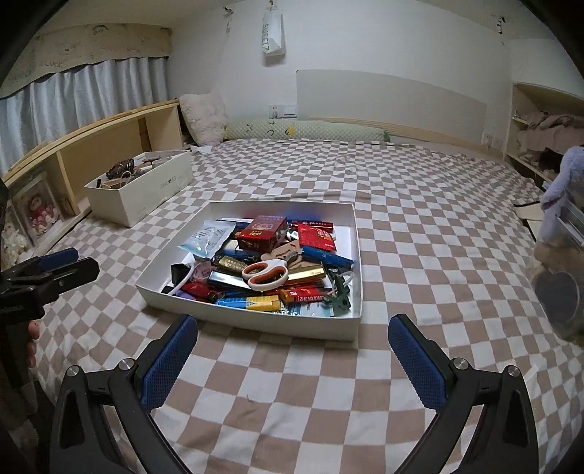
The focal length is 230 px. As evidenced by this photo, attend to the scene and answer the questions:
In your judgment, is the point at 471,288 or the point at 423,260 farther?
the point at 423,260

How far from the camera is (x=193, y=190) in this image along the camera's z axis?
633 millimetres

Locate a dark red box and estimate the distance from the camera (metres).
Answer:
(261,230), 0.352 metres

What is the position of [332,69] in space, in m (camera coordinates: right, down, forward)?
(0.204, -0.984, 0.911)

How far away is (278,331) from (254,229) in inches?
6.82

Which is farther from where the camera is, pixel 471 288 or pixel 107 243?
pixel 107 243

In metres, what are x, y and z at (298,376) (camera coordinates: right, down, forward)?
(0.004, 0.133, 0.212)

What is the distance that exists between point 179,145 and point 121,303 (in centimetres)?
101.2

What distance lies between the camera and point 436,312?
0.849 ft

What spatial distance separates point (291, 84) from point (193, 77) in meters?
0.654

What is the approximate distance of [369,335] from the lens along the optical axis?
9.75 inches

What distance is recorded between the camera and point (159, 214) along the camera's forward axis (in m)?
0.534

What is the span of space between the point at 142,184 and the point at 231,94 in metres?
0.975

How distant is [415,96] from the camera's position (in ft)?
2.927

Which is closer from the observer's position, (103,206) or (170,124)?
(103,206)

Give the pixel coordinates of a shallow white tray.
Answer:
(255, 322)

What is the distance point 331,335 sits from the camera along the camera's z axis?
9.46 inches

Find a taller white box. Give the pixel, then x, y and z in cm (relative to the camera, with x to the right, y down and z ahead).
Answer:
[142,204], at (-41.6, -12.9, 50.7)

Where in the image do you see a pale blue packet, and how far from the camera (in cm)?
[208, 239], 35.3 cm

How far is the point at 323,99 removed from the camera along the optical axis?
40.86 inches

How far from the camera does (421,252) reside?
14.39 inches

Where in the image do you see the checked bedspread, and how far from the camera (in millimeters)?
(419, 255), 359 millimeters
